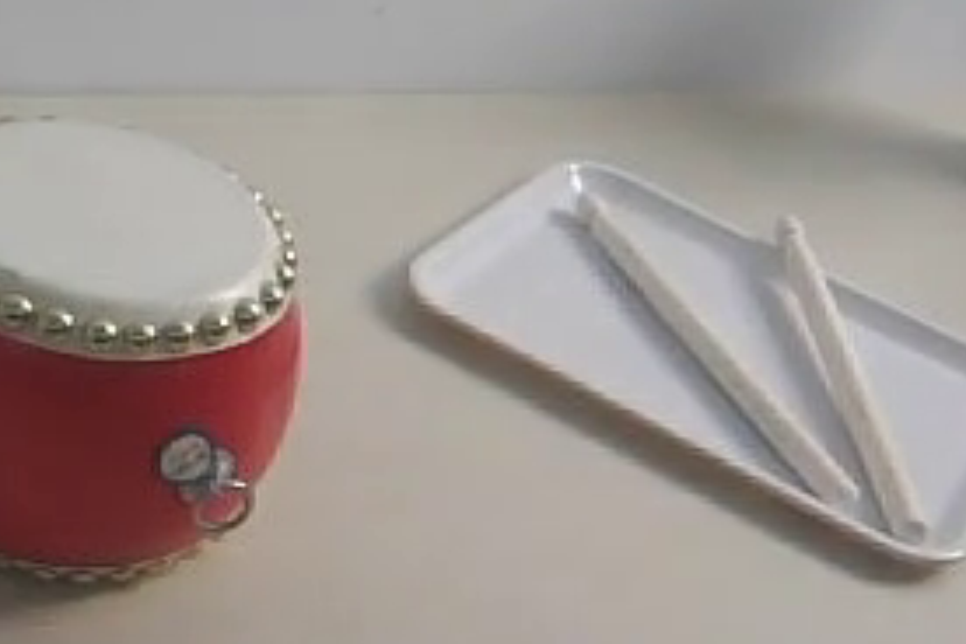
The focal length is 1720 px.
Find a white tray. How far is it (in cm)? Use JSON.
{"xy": [519, 274], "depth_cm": 75.2}
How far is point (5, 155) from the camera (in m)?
0.508
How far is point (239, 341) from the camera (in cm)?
49.5
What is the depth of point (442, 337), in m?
0.699
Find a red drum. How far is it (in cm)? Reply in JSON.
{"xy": [75, 292], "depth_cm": 46.8}
